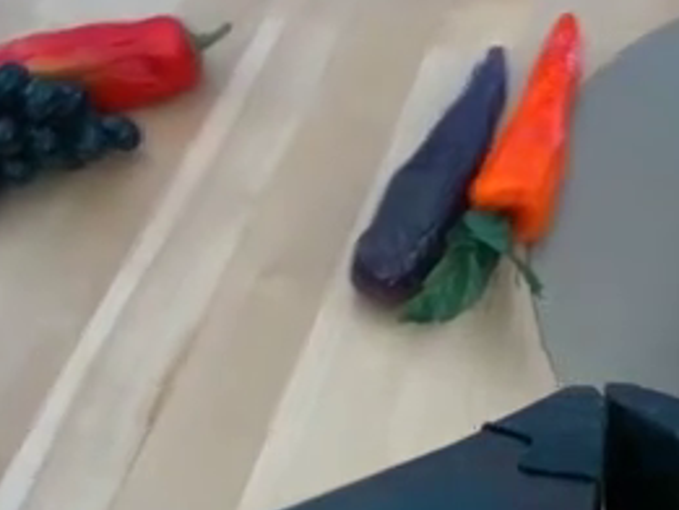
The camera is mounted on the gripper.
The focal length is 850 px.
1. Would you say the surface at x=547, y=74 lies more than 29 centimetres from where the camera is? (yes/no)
yes
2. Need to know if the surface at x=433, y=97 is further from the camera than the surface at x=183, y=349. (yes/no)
yes
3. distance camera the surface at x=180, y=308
Around 40.2 centimetres.
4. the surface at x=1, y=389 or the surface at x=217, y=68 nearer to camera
Looks like the surface at x=1, y=389.
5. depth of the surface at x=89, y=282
The camera is 41.3 centimetres from the surface at x=89, y=282.
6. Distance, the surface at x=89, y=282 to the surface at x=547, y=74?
About 24.0 centimetres apart.
